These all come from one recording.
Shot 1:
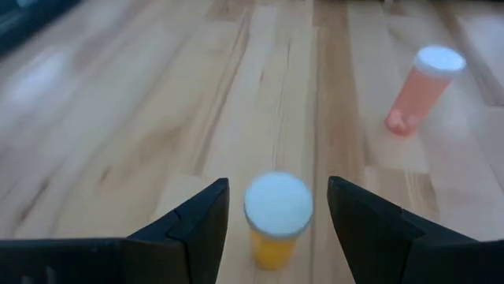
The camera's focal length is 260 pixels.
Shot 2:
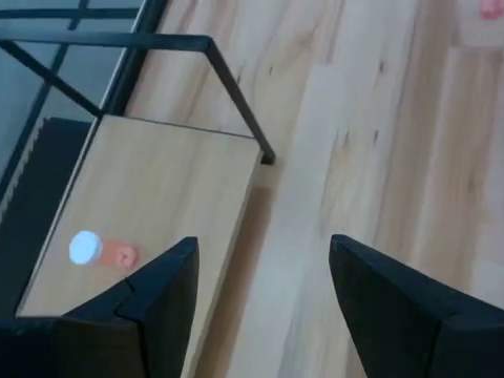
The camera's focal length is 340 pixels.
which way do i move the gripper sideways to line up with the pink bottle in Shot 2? Left
